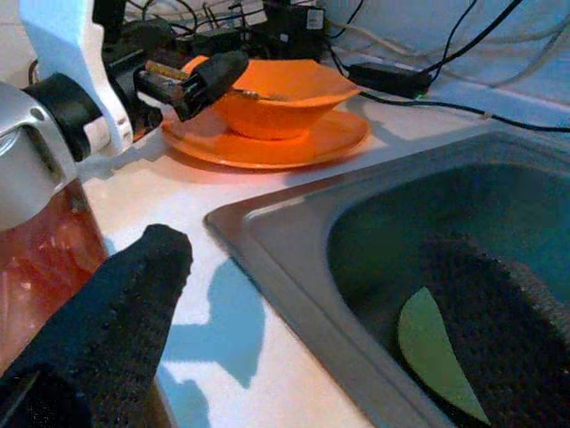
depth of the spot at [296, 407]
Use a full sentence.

The depth of the spot at [296, 407] is 15.7 centimeters.

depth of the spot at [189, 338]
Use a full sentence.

The depth of the spot at [189, 338] is 18.6 centimeters.

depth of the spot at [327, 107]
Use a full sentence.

The depth of the spot at [327, 107] is 33.9 centimeters.

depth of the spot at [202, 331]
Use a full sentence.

The depth of the spot at [202, 331] is 18.9 centimeters.

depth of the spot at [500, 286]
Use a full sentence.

The depth of the spot at [500, 286] is 7.2 centimeters.

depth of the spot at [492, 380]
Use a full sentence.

The depth of the spot at [492, 380] is 7.3 centimeters.

